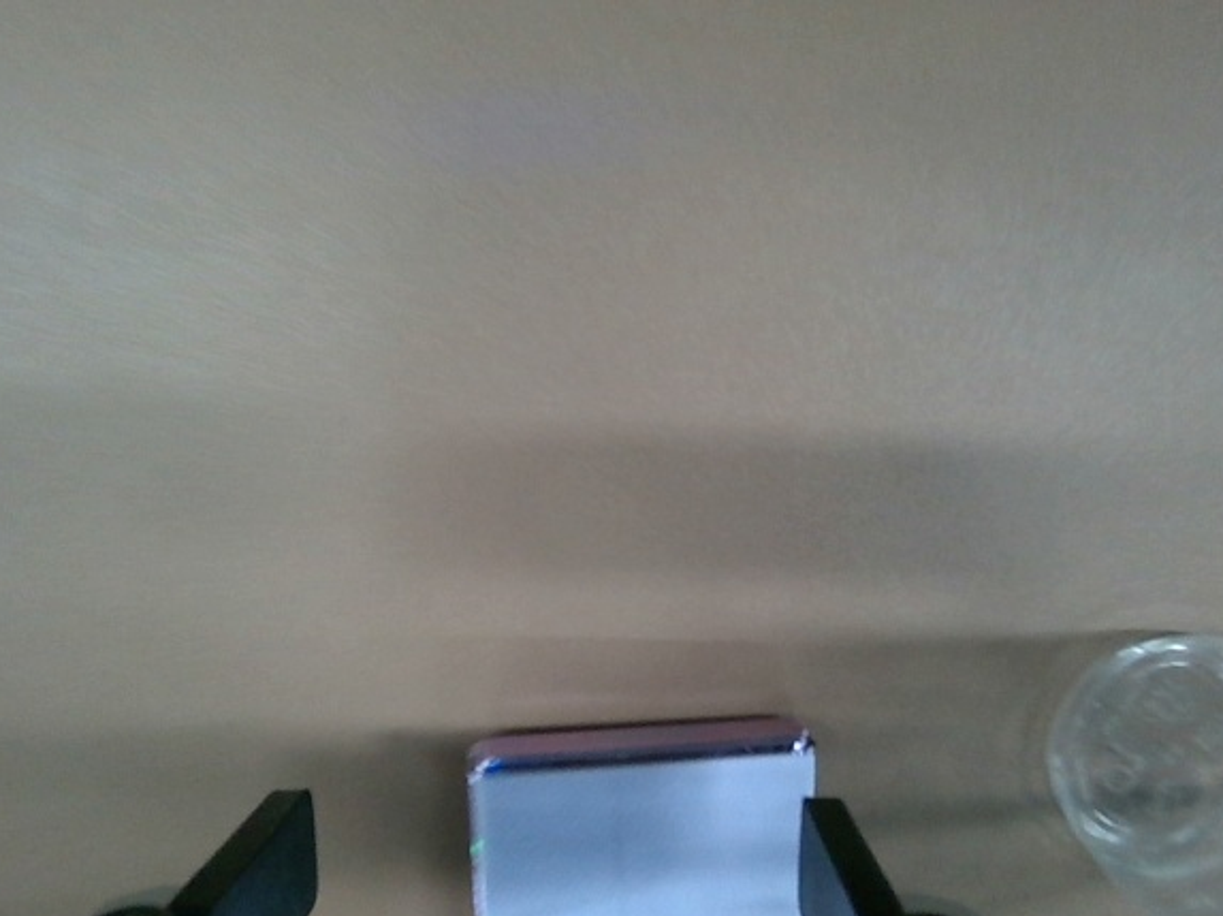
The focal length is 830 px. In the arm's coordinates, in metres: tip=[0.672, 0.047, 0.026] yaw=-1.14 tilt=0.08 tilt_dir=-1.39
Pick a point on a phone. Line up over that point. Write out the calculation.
Phone: pixel (637, 848)
Spot straight below the gripper: (563, 779)
Error right in the image ≈ 0.016 m
Error up in the image ≈ -0.018 m
Image right, in the arm's axes = (cos(yaw), sin(yaw)) = (cos(-1.14), sin(-1.14)) = (0.418, -0.909)
Image up, in the arm's axes = (-sin(yaw), cos(yaw)) = (0.909, 0.418)
Move = error right × image right + error up × image up = 0.016 × (0.418, -0.909) + (-0.018) × (0.909, 0.418) = (-0.010, -0.022) m
Target = tip + move = (0.672, 0.047) + (-0.010, -0.022) = (0.662, 0.025) m
Length of the move = √((-0.010)² + (-0.022)²) = 0.024 m
Lined up before moving (within 0.02 m)? 0.024 ≥ 0.02, so no
